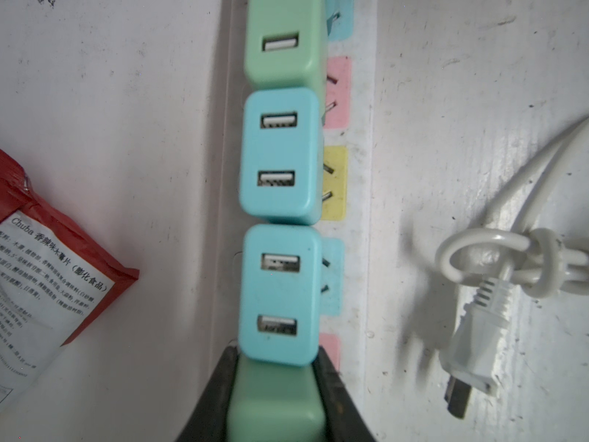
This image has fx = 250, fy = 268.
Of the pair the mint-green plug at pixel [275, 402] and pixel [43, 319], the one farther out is pixel [43, 319].
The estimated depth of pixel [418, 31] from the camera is 15 centimeters.
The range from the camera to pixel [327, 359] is 9 centimeters.
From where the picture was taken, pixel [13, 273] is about 14 centimeters away.
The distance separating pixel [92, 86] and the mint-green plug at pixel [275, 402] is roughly 24 centimeters.
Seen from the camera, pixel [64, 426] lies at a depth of 17 centimeters.
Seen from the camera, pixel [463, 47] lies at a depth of 14 centimeters.
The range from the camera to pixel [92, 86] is 18 centimeters.
